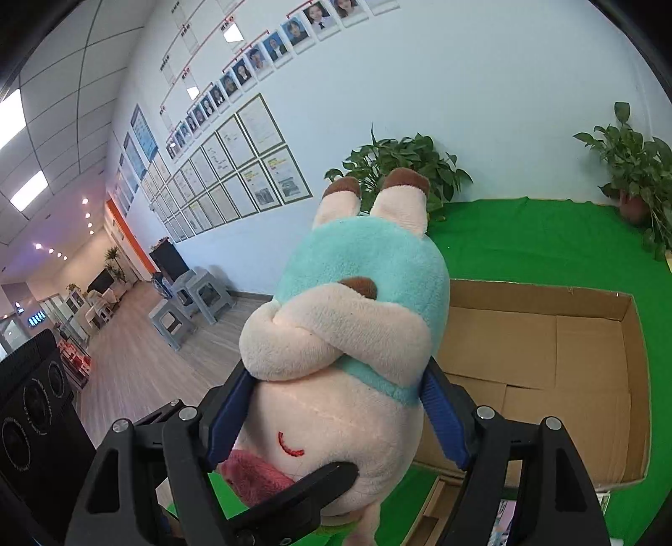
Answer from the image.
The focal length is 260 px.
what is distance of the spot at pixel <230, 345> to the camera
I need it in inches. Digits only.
88.6

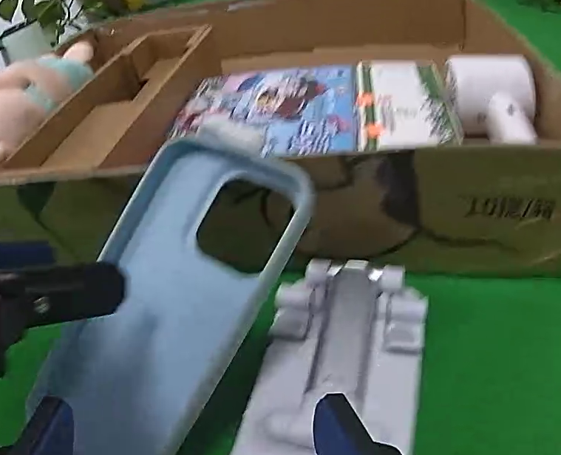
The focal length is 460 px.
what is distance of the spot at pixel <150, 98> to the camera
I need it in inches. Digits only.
11.4

